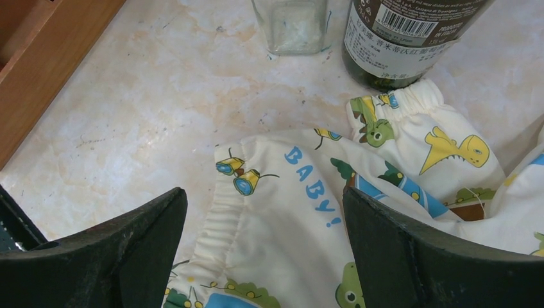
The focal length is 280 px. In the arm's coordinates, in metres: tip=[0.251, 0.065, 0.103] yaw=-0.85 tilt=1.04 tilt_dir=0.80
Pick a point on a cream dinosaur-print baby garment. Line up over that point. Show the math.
Cream dinosaur-print baby garment: at (308, 243)
Spot straight below the gripper: (276, 197)
Offset right in the picture ≈ 0.024 m
Offset up in the picture ≈ -0.032 m
Picture right, in the arm's axes = (cos(yaw), sin(yaw)) = (cos(-0.85), sin(-0.85)) = (0.660, -0.751)
Picture up, in the arm's axes = (-sin(yaw), cos(yaw)) = (0.751, 0.660)
Move = offset right * picture right + offset up * picture up = 0.024 * (0.660, -0.751) + (-0.032) * (0.751, 0.660) = (-0.008, -0.039) m
Goal = tip + move = (0.251, 0.065) + (-0.008, -0.039) = (0.243, 0.026) m
Length of the move = sqrt((-0.008)^2 + (-0.039)^2) = 0.040 m
Lined up already (within 0.02 m)? 0.040 >= 0.02, so no
